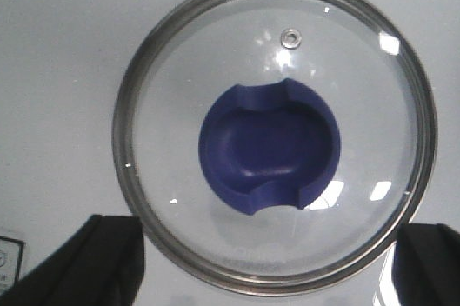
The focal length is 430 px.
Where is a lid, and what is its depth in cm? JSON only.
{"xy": [273, 136], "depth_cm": 19.0}
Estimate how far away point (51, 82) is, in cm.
24.1
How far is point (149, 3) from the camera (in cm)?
23.5
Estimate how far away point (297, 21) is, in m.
0.230
